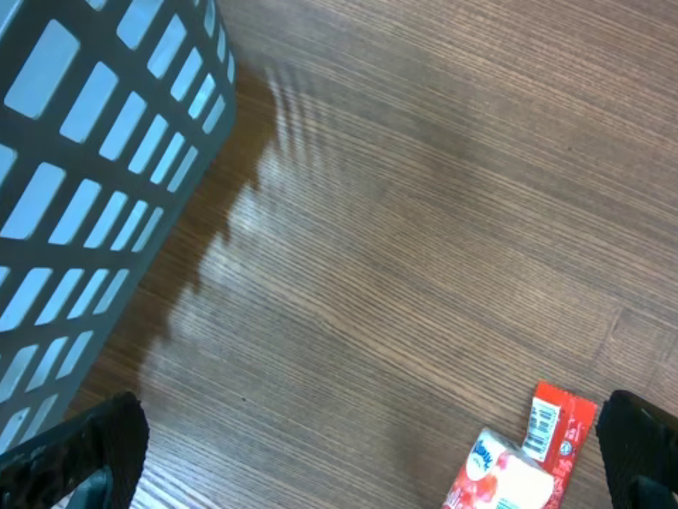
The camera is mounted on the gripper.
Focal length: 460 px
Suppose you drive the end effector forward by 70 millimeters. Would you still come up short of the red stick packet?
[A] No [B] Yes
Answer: [B] Yes
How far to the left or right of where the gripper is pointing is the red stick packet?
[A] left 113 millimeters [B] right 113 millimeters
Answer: [B] right 113 millimeters
